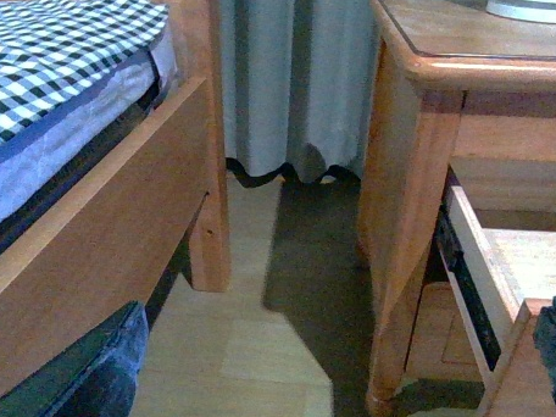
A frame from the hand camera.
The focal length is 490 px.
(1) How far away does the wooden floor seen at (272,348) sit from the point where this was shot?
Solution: 74.1 cm.
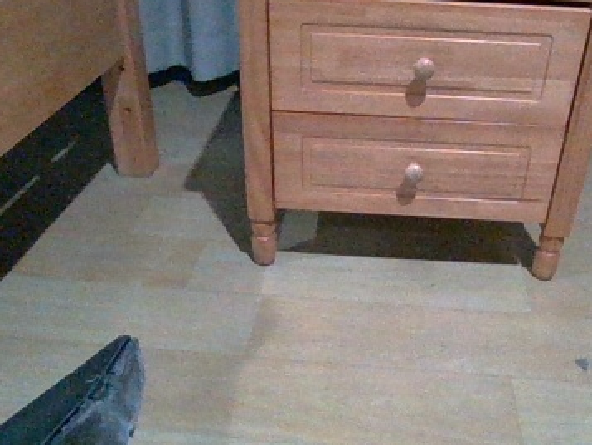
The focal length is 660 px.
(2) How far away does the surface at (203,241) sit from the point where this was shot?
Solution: 101.9 cm.
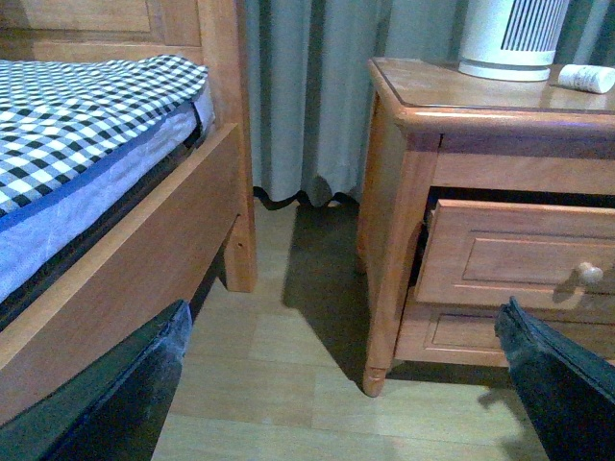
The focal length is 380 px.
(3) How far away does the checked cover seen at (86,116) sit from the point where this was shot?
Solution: 32.9 cm.
